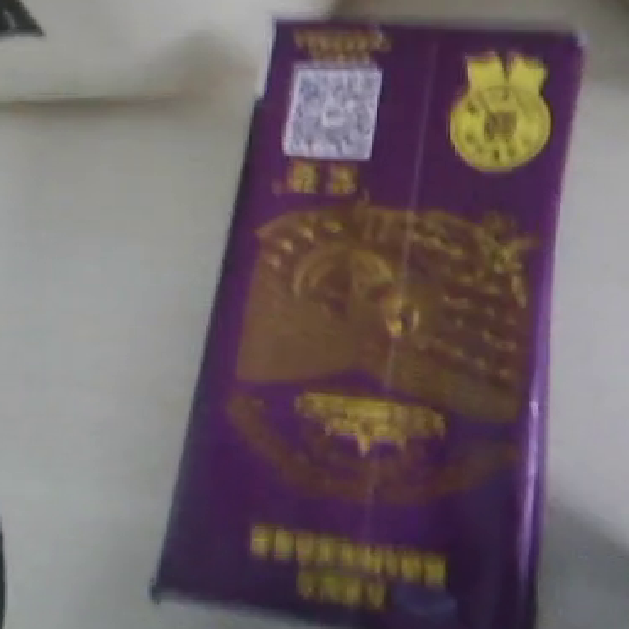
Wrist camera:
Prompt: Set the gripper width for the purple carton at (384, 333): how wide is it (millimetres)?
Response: around 46 millimetres

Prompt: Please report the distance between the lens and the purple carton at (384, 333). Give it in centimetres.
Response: around 11.1 centimetres

